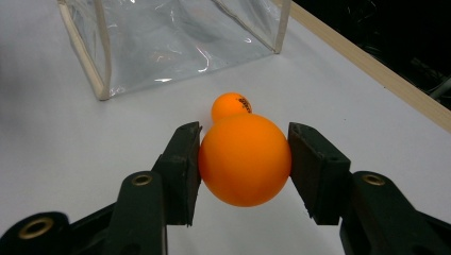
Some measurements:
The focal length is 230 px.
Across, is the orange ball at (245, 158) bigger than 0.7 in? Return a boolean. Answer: True
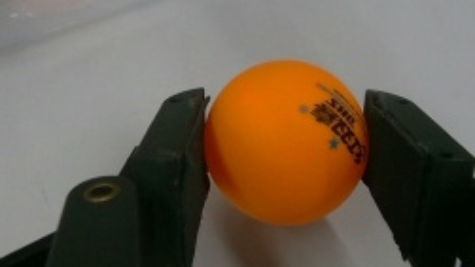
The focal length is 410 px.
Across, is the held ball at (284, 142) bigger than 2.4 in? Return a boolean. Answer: False
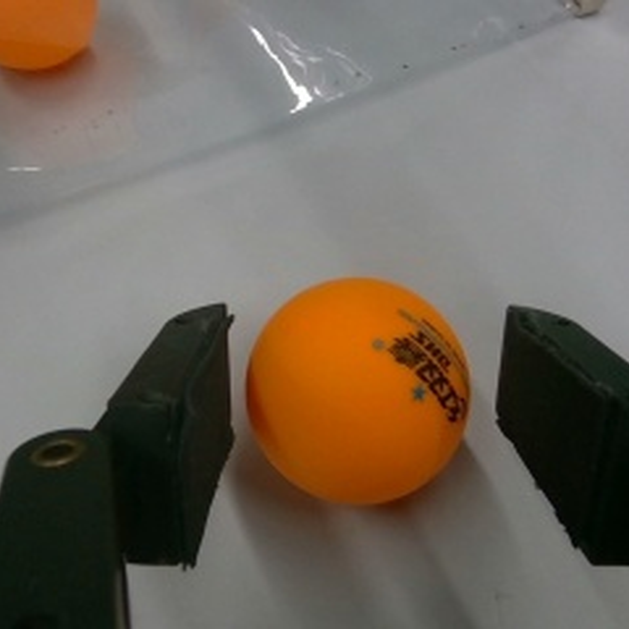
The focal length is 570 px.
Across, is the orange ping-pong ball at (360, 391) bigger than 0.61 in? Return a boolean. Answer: True
